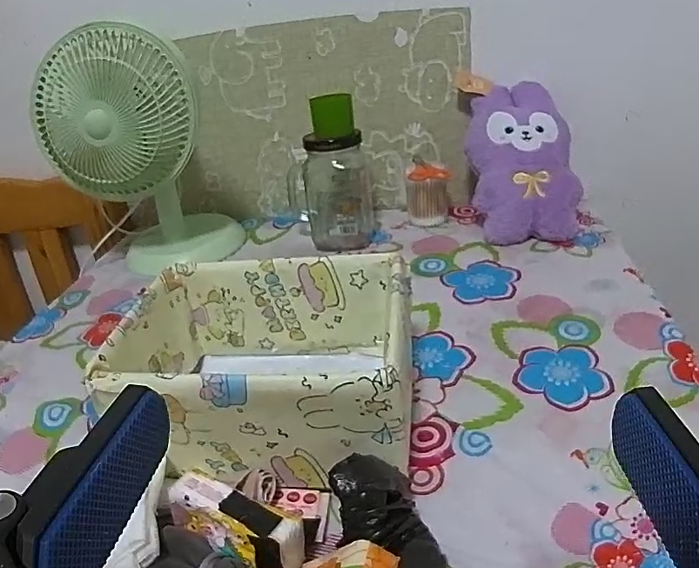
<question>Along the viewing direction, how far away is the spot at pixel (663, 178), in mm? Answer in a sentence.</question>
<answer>Along the camera's viewing axis, the spot at pixel (663, 178) is 704 millimeters out.</answer>
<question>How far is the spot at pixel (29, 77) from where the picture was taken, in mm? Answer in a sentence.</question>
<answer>The spot at pixel (29, 77) sits 740 millimeters from the camera.</answer>
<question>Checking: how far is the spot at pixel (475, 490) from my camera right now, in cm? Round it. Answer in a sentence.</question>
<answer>The distance from the camera to the spot at pixel (475, 490) is 32 centimeters.</answer>
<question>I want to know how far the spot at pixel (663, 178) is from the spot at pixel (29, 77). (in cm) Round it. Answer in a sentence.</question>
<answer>The spot at pixel (663, 178) and the spot at pixel (29, 77) are 104 centimeters apart.</answer>
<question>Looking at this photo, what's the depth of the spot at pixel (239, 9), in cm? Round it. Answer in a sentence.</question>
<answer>From the lens, the spot at pixel (239, 9) is about 67 centimeters away.</answer>
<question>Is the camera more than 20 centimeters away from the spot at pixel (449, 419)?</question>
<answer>Yes</answer>
